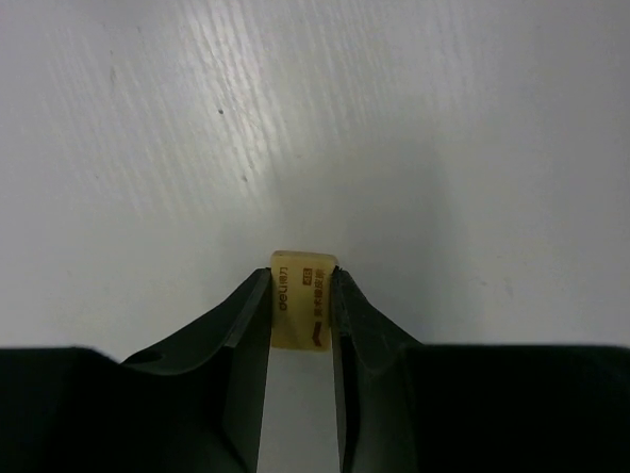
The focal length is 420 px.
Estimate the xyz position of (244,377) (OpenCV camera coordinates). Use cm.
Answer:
(-1.6, 3.2, 9.4)

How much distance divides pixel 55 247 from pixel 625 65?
21.6 cm

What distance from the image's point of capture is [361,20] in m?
0.143

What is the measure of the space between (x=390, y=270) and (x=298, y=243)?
3.5cm

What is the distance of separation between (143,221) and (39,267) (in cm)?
4.2

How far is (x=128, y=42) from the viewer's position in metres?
0.142

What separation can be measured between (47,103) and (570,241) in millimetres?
197

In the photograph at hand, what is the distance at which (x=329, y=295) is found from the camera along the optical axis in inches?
5.67

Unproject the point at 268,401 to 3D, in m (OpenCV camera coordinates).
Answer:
(-0.018, 0.064, 0.162)

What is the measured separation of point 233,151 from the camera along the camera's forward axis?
14.8 centimetres

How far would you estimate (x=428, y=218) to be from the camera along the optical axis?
6.03 inches

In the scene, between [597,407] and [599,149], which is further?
[599,149]

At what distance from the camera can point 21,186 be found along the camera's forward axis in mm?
148

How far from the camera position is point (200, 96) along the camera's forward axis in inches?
5.72

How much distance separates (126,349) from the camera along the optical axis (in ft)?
0.517

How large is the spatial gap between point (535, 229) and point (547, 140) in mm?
33

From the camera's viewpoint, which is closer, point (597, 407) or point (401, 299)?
point (597, 407)

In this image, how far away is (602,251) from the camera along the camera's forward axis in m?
0.157

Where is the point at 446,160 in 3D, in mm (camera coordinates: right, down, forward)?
(48, -28, 150)
